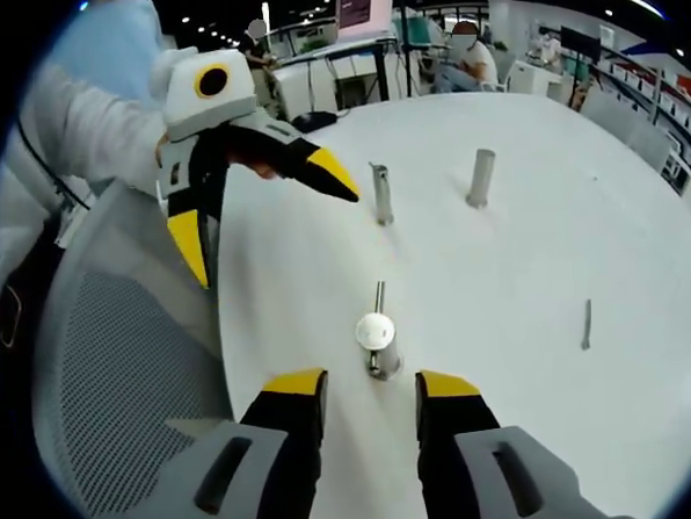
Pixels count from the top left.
(1) Give the depth of the point at (x=369, y=411) relative to the camera. Report lengths in cm. Number only.
Solution: 14.1
(2) So how far away from us is the point at (x=232, y=376) in this picture? Report lengths in cm. Number only.
Solution: 17.1
(3) So how far is the point at (x=194, y=141) from the point at (x=369, y=411)? Report lengths in cm. Number only.
Solution: 23.4
